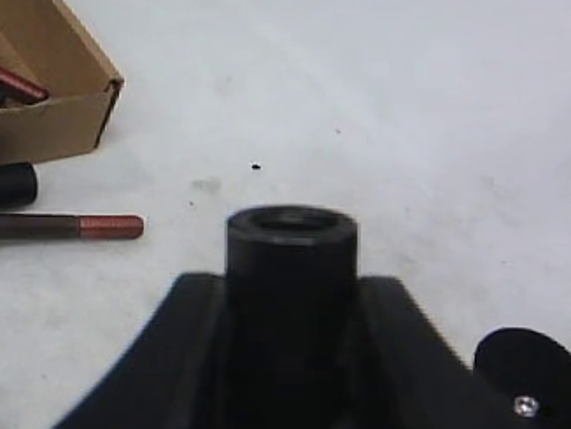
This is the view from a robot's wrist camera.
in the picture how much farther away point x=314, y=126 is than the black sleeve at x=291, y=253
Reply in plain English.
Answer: It's 36.2 centimetres deeper.
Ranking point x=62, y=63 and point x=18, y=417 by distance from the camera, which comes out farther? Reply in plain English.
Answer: It would be point x=62, y=63.
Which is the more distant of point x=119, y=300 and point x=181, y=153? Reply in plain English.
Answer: Point x=181, y=153 is farther.
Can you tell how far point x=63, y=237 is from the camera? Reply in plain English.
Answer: It's 34.9 centimetres away.
